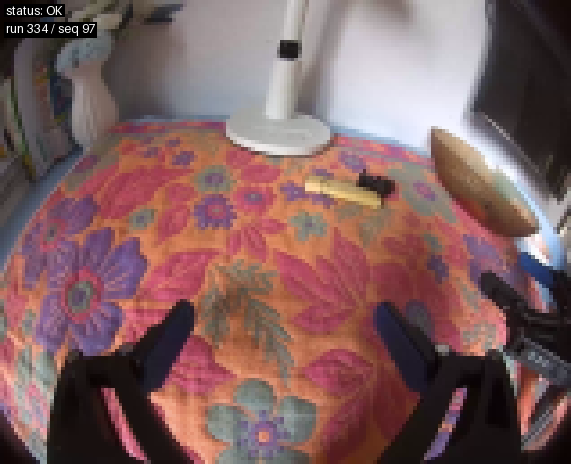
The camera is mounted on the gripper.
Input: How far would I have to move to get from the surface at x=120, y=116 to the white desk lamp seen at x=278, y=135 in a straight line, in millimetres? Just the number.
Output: 387
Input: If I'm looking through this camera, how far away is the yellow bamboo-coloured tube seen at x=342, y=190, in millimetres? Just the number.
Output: 206
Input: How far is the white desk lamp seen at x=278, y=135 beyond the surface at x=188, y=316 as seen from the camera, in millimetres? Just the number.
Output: 168
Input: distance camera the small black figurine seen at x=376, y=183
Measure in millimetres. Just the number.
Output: 216
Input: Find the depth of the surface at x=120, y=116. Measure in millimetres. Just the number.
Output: 330
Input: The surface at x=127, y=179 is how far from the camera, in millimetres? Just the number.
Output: 190
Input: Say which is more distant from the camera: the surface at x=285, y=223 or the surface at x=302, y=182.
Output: surface at x=302, y=182
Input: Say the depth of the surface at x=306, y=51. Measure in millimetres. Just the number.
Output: 281
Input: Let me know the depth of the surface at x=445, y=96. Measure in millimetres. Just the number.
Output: 307
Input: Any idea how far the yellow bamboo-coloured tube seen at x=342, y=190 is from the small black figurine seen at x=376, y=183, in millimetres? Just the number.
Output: 46
